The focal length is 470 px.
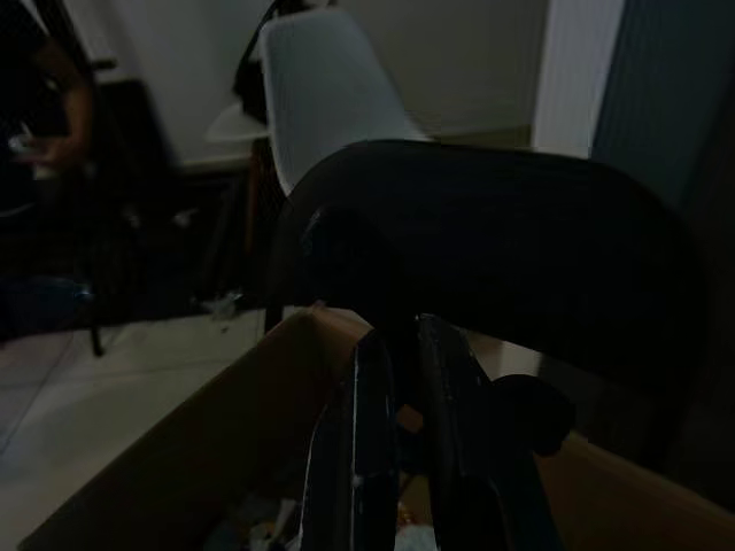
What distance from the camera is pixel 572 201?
42.1 centimetres

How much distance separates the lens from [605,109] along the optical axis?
1.453ft

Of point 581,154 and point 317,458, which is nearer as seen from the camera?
point 317,458

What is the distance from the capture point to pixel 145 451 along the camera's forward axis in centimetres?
33.9

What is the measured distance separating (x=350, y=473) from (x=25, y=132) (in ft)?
4.17

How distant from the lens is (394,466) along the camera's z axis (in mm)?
66

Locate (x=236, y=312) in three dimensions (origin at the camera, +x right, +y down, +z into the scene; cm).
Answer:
(-34.6, 12.0, 123.9)

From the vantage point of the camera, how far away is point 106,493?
0.32 meters

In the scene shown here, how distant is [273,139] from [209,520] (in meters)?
0.70

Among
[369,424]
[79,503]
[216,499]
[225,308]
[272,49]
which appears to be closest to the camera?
[369,424]

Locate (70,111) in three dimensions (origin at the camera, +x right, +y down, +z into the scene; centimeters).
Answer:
(-68.6, -36.0, 108.4)

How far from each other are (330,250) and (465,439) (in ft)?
0.15

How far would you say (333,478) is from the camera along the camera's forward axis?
0.07 m

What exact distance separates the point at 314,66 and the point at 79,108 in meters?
0.58

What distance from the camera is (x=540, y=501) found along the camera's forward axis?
6.3cm

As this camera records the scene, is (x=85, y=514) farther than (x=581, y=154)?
No

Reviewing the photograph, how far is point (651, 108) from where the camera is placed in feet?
1.44

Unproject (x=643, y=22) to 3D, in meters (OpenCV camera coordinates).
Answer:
(0.239, -0.211, 0.404)

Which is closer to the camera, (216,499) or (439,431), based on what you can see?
(439,431)

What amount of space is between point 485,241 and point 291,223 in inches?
7.30

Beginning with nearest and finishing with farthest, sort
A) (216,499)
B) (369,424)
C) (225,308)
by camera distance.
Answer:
(369,424)
(216,499)
(225,308)

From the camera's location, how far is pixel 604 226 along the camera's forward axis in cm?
41.3

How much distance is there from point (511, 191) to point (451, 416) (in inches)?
15.34
